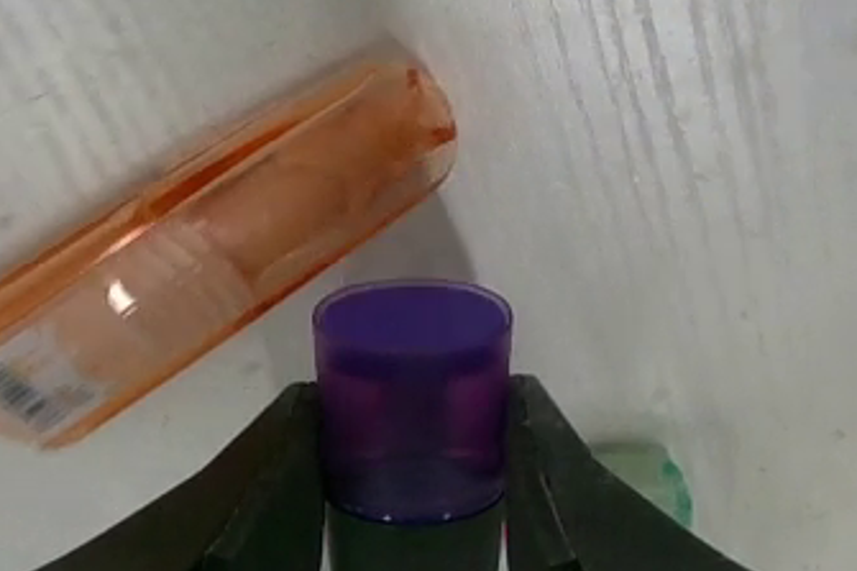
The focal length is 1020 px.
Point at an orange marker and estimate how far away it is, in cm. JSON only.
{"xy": [205, 265], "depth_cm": 14.0}
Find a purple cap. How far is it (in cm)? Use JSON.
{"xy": [413, 405], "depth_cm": 13.2}
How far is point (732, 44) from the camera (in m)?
0.142
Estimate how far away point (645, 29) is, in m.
0.140
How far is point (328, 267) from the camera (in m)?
0.147
